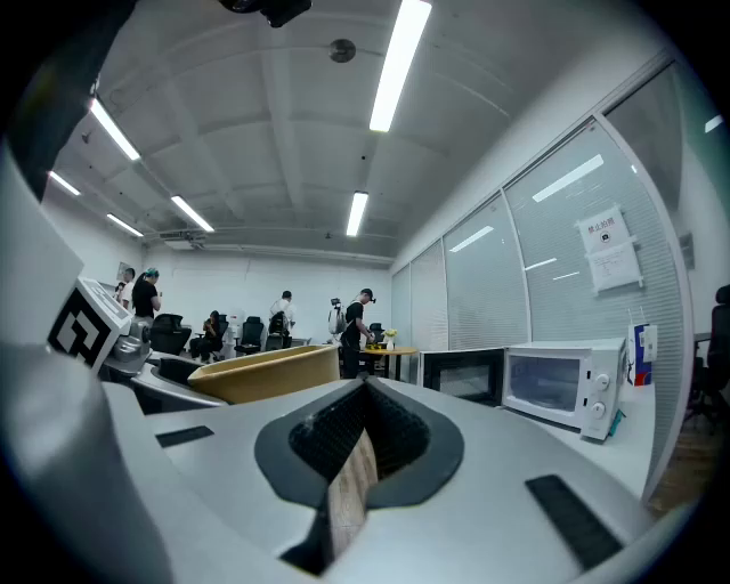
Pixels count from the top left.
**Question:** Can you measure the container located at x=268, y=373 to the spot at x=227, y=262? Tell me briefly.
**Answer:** approx 4.75 m

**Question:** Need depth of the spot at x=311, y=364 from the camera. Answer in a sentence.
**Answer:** It's 0.17 m away.

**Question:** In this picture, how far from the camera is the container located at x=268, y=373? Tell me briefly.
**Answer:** 0.14 m.

